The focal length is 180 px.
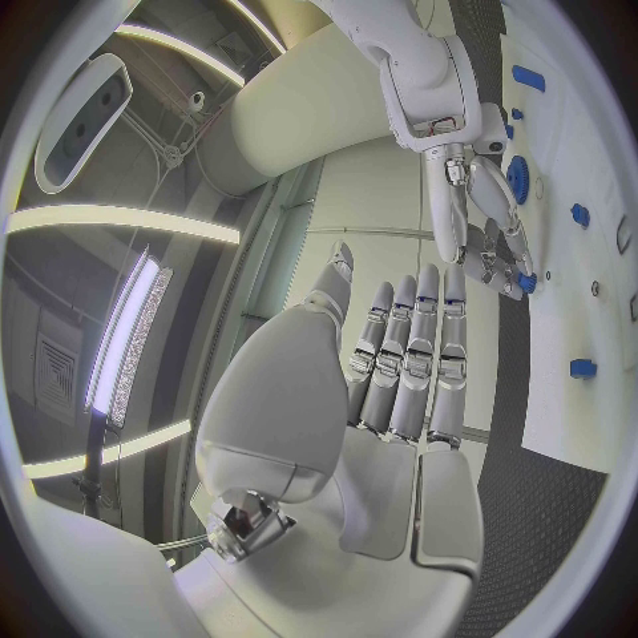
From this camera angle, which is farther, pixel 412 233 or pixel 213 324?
pixel 213 324

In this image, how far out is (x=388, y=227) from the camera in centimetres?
110.0

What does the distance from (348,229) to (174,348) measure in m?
2.08

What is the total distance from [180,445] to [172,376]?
2.083 feet

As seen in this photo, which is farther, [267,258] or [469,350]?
[267,258]

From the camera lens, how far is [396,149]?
3.939 feet

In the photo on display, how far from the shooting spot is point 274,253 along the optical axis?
6.465ft

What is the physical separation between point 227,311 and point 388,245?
1.61 m

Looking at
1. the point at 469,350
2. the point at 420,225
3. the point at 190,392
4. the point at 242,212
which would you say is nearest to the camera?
the point at 469,350

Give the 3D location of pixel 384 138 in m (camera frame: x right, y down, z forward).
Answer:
(0.581, -1.362, 1.279)

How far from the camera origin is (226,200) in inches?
78.89

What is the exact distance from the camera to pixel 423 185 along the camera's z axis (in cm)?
103.8

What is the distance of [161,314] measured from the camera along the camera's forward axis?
59.17 inches

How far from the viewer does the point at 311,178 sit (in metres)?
2.01

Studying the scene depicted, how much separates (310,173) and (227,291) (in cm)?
157.6

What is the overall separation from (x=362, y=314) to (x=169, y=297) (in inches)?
79.83

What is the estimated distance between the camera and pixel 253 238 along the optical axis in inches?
73.14

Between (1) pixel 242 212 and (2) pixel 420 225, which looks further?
(1) pixel 242 212

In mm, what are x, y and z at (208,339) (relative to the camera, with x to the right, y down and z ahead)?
(-1176, 141, 1639)

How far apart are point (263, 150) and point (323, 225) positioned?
832 mm

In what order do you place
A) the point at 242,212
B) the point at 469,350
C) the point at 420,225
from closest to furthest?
the point at 469,350
the point at 420,225
the point at 242,212

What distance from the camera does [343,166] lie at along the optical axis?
1408 millimetres

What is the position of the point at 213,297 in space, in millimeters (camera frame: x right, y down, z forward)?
(-1187, -223, 1753)
